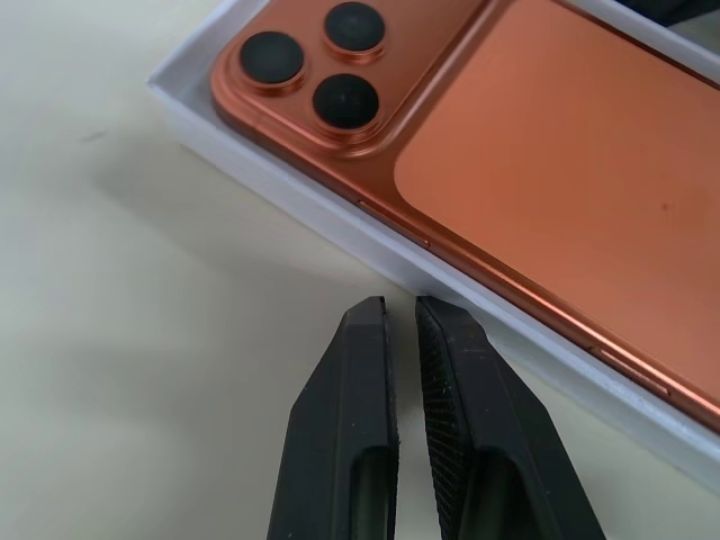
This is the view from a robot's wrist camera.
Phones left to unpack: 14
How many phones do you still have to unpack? I still have 14 phones to unpack.
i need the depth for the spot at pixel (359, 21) 0.098m
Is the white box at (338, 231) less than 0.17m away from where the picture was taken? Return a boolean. True
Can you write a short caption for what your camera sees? A black gripper points toward an orange phone lying in an open white box.
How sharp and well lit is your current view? Fairly well lit, slightly soft
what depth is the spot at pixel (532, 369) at 0.100m
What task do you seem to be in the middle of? I seem to be reaching toward a phone in a box, perhaps to pick up or move one of them.
